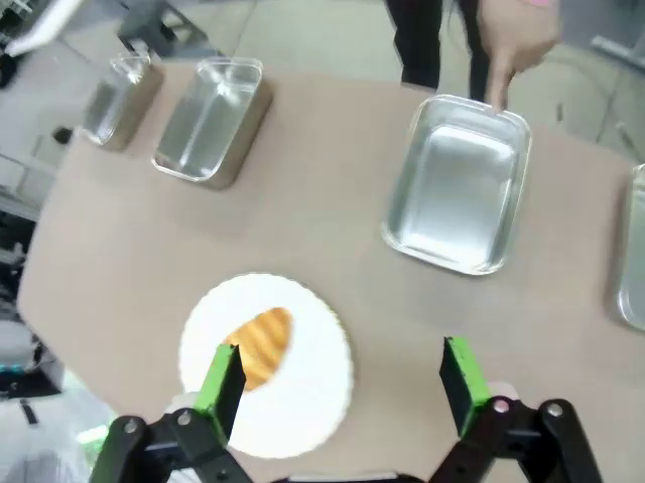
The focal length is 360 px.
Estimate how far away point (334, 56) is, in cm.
158.1
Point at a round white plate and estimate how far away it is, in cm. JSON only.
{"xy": [285, 418], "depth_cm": 39.1}
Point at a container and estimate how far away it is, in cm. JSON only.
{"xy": [216, 120], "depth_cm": 50.9}
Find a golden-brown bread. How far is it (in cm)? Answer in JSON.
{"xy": [263, 337], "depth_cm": 38.7}
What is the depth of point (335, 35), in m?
1.606
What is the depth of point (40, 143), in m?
2.229
